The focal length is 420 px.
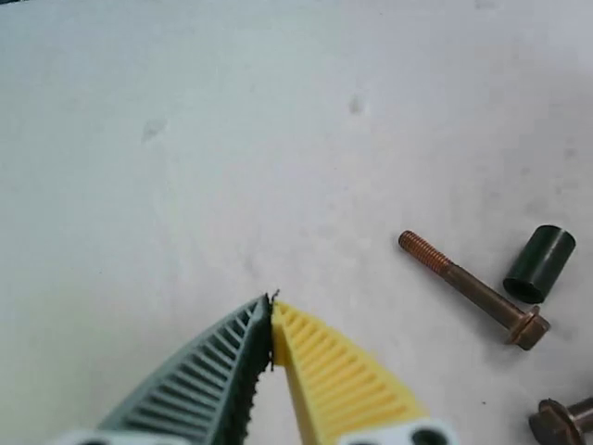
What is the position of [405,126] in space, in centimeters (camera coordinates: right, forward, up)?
(6.4, 24.9, 5.8)

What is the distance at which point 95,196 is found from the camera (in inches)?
10.57

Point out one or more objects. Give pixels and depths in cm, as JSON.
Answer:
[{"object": "empty black sleeve", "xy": [539, 264], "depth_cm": 17.9}, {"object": "loose copper bolt", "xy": [472, 289], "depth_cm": 18.5}, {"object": "white table", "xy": [185, 139], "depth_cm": 27.9}]

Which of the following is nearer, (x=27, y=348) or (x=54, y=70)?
(x=27, y=348)

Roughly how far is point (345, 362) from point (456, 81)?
0.722ft

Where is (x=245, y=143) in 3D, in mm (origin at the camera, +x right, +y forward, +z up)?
(-34, 268, 52)

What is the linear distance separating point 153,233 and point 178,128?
82 mm

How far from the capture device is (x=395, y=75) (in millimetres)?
272

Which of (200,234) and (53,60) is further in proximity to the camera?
(53,60)

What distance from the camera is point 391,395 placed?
0.087 meters

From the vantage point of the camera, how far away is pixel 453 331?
7.30 inches

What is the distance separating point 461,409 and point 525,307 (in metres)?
0.053

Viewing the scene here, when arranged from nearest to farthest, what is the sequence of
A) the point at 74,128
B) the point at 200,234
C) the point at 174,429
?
the point at 174,429, the point at 200,234, the point at 74,128

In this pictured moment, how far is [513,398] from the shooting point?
6.62 inches

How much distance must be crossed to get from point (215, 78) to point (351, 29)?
0.105 metres

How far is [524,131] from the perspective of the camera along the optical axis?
23.2 centimetres

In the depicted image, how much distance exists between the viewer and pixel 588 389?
164 millimetres

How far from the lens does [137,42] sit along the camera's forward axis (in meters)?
0.348
